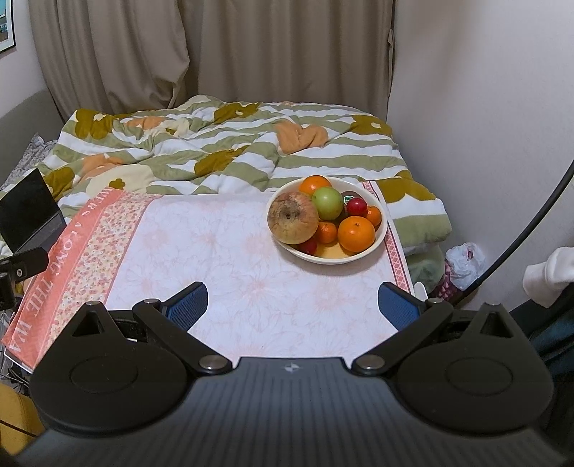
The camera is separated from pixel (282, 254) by 41.9cm.
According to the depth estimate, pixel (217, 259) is 41.0cm from the camera.
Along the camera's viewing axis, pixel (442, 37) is 72.3cm out.
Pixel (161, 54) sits 109.0cm from the camera.
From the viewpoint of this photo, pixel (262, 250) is 42.3cm away.
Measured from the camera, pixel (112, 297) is 34.6cm away.
